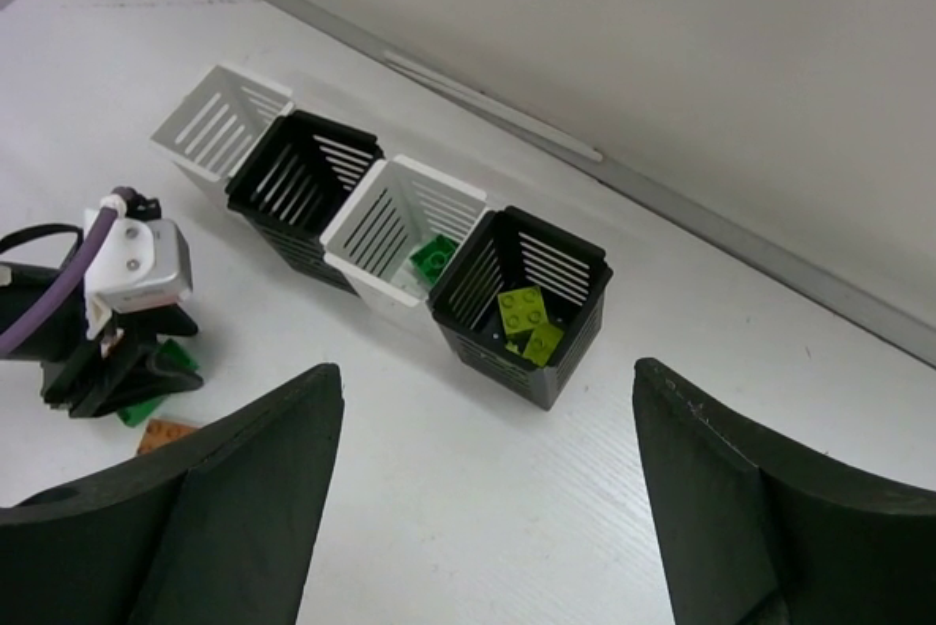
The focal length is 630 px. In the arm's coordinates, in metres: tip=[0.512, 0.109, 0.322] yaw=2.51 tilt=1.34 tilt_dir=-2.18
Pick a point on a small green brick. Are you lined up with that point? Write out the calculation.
Small green brick: pixel (522, 306)
Where the gripper would land, going straight down: (534, 520)
Gap right in the picture ≈ -0.003 m
Gap up in the picture ≈ 0.141 m
Picture right, in the arm's axes = (cos(yaw), sin(yaw)) = (cos(2.51), sin(2.51)) = (-0.807, 0.590)
Picture up, in the arm's axes = (-sin(yaw), cos(yaw)) = (-0.590, -0.807)
Move = gap right * picture right + gap up * picture up = -0.003 * (-0.807, 0.590) + 0.141 * (-0.590, -0.807) = (-0.081, -0.116) m
Target = tip + move = (0.512, 0.109) + (-0.081, -0.116) = (0.431, -0.007) m
Distance to move = sqrt((-0.081)^2 + (-0.116)^2) = 0.141 m
Lined up (within 0.02 m)? 0.141 >= 0.02, so no
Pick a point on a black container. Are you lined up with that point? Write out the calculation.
Black container: pixel (307, 163)
Where the gripper would land, going straight down: (534, 520)
Gap right in the picture ≈ -0.161 m
Gap up in the picture ≈ 0.245 m
Picture right, in the arm's axes = (cos(yaw), sin(yaw)) = (cos(2.51), sin(2.51)) = (-0.807, 0.590)
Picture up, in the arm's axes = (-sin(yaw), cos(yaw)) = (-0.590, -0.807)
Move = gap right * picture right + gap up * picture up = -0.161 * (-0.807, 0.590) + 0.245 * (-0.590, -0.807) = (-0.015, -0.293) m
Target = tip + move = (0.512, 0.109) + (-0.015, -0.293) = (0.497, -0.184) m
Distance to move = sqrt((-0.015)^2 + (-0.293)^2) = 0.293 m
Lined up (within 0.02 m)? 0.293 >= 0.02, so no
